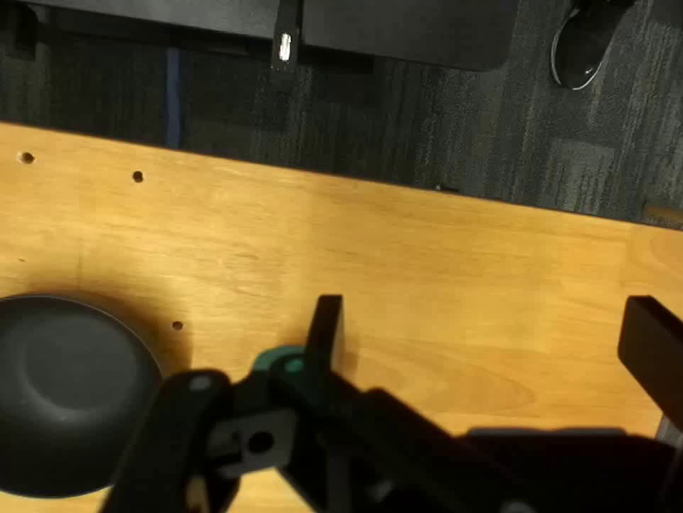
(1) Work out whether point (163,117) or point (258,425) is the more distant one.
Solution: point (163,117)
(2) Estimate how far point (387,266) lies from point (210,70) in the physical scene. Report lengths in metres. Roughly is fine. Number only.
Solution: 0.79
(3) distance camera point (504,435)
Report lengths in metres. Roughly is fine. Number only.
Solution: 0.10
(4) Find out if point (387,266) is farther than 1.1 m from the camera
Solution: no
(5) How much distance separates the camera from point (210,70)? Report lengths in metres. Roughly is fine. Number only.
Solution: 1.09
